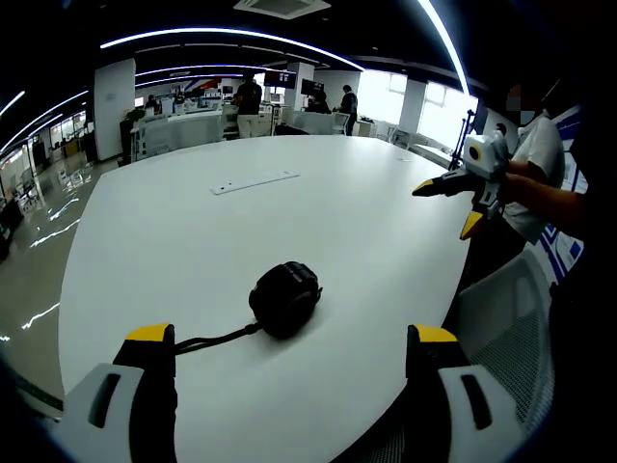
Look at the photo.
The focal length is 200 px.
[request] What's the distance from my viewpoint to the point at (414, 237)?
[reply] approx. 459 mm
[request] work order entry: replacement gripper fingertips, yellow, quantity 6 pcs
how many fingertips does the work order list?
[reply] the work order lists 6 pcs.
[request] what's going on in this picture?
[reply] a gripper with yellow-tipped fingers is over a white table holding a black object with a cord and a long white strip, with people in an office behind it.
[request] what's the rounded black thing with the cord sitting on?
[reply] the white table
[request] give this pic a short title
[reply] gripper over an office table
